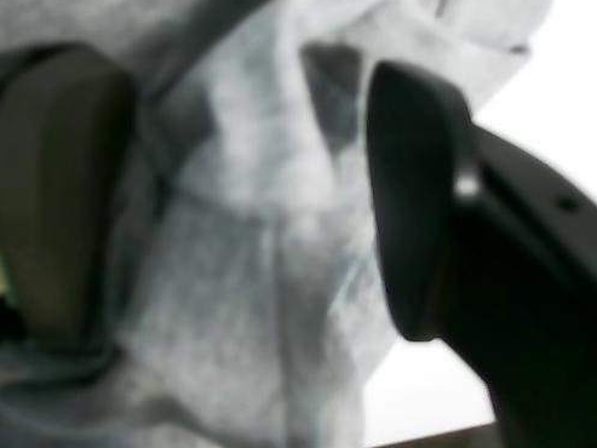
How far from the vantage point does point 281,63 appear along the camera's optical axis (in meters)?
0.100

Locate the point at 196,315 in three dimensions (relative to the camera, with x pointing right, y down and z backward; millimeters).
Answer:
(-16, 14, -105)

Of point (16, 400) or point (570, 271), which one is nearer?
point (570, 271)

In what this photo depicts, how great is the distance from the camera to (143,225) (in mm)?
106

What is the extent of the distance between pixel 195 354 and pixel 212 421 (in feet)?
0.039

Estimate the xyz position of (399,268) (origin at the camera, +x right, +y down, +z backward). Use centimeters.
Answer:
(1.4, 0.6, -9.7)

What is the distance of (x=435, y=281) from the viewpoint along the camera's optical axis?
9.0 cm

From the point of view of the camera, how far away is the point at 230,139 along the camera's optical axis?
101mm

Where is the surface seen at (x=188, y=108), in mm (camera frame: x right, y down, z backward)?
(-17, -18, -101)

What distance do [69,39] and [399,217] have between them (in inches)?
2.12

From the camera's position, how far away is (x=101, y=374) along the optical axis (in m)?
0.108

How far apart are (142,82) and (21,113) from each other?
2.6 centimetres

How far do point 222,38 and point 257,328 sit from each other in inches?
1.80

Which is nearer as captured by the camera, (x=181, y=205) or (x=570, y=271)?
(x=570, y=271)

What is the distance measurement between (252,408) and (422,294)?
3.6 cm

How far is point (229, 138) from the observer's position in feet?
0.330

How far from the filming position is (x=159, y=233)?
106 millimetres

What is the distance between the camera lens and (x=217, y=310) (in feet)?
0.346

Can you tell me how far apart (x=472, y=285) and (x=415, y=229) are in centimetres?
1.0

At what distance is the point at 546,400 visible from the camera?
0.255 feet
